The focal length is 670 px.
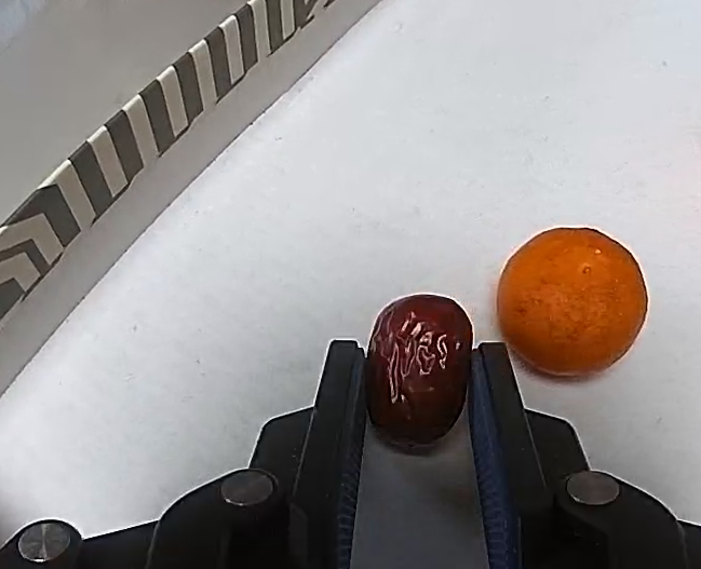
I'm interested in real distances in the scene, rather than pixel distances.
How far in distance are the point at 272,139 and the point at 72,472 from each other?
95mm

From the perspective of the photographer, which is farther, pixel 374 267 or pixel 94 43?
pixel 94 43

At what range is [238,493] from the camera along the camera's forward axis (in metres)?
0.08

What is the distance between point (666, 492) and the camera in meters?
0.12

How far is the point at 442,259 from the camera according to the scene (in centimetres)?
15.3

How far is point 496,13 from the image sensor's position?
19.9 cm

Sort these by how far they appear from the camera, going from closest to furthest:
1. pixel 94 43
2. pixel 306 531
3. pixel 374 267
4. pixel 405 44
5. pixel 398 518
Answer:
1. pixel 306 531
2. pixel 398 518
3. pixel 374 267
4. pixel 405 44
5. pixel 94 43

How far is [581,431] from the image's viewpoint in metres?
0.13

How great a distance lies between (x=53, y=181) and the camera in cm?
11.5

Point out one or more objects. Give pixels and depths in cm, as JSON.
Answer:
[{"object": "biggest orange", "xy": [568, 298], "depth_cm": 12.1}, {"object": "dark red date", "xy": [418, 383], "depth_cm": 11.7}]

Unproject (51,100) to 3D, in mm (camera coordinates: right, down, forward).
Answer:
(-678, -390, 1346)

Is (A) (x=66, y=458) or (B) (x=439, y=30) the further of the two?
(B) (x=439, y=30)

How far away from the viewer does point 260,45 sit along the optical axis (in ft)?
0.50

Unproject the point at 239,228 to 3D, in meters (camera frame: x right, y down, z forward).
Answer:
(-0.026, -0.013, 0.155)

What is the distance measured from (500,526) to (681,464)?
6.7cm

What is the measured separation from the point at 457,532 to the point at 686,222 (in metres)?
0.10

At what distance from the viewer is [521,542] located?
75mm

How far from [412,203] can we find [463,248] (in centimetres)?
1.7
